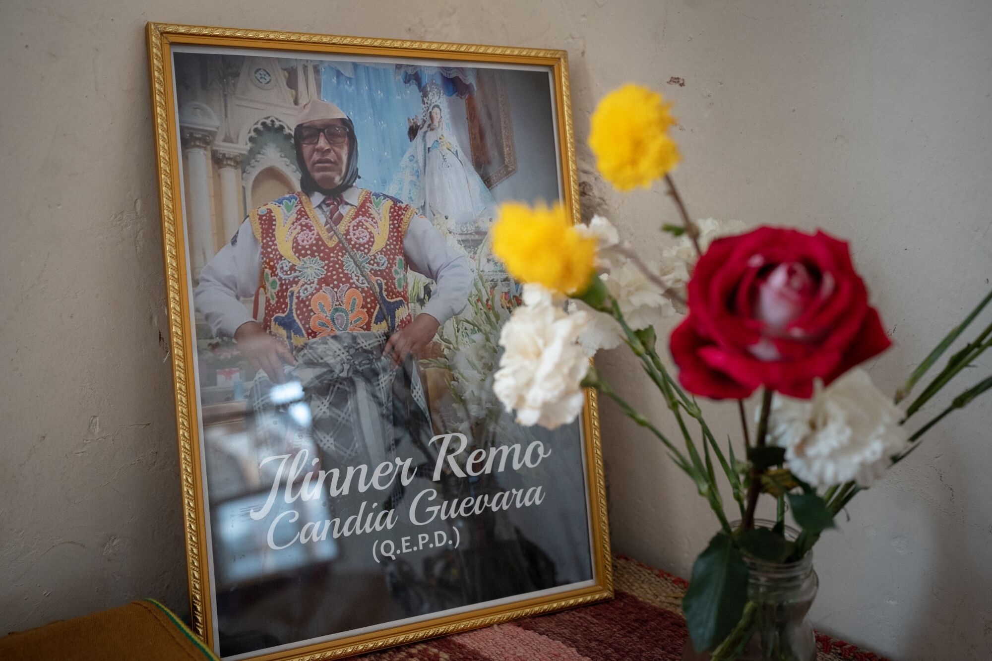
Query: Depth of the surface at (554, 390) from the viewer? Reply in plain English.
Result: 439 millimeters or so.
Query: What is the distance between the white carnation at (838, 432) and the red rose at (775, 317), measured point to point? Reply in plain English.
Result: It's about 66 millimeters.
Query: Which has more distance from the camera: the white carnation at (838, 432) or the surface at (952, 460)? Reply in plain English.
Result: The surface at (952, 460), it's more distant.
Query: How far is the red rose from where the picture was taken? Reply in plain English.
Result: Its depth is about 403 millimeters.
Query: Distance from camera: which is greater, the surface at (976, 234) or the surface at (529, 216)? Reply in plain English.
Result: My answer is the surface at (976, 234).
Query: What's the as-the-crow-flies distance from the surface at (529, 216) to the surface at (976, 234)? Reply in plain English.
Result: About 348 millimeters, straight-line.
